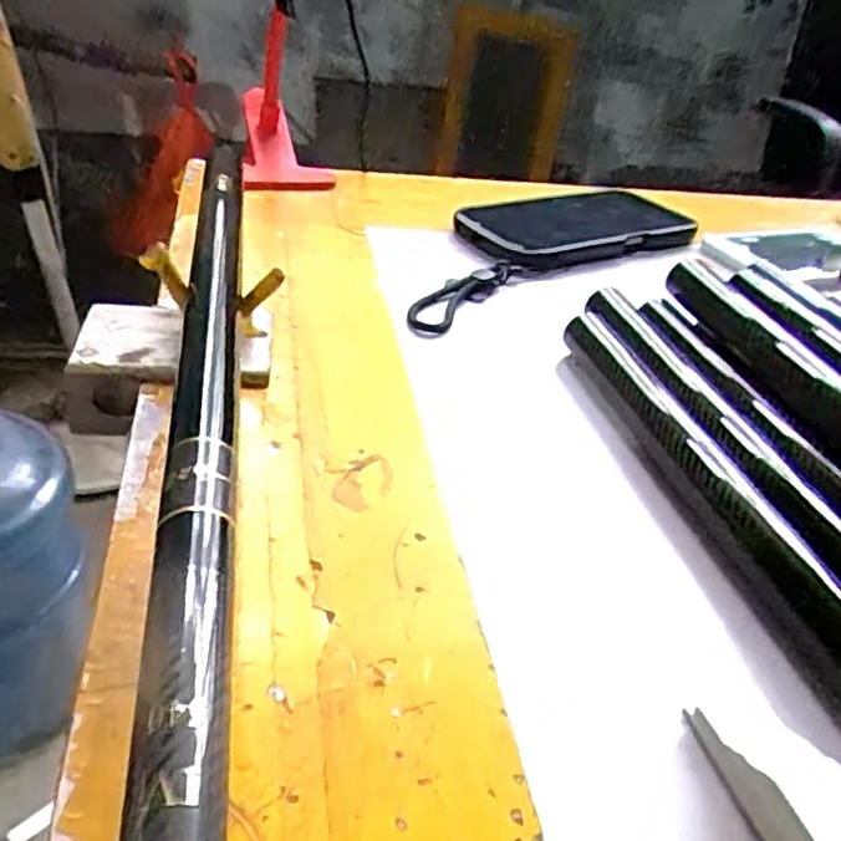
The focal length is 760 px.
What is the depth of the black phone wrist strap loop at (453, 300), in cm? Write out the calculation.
Edge pixels: (416, 334), (503, 263)
True size across the line of sight ≈ 6.1 cm
Apparent size = √((503 − 416)² + (334 − 263)²) = 112 px
Depth = focal length × true size / apparent size = 760 × 6.1 / 112 = 41.4 cm
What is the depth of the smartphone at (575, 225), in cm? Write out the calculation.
Edge pixels: (470, 244), (690, 217)
True size across the line of sight ≈ 14.8 cm
Apparent size = √((690 − 470)² + (244 − 217)²) = 222 px
Depth = focal length × true size / apparent size = 760 × 14.8 / 222 = 50.7 cm
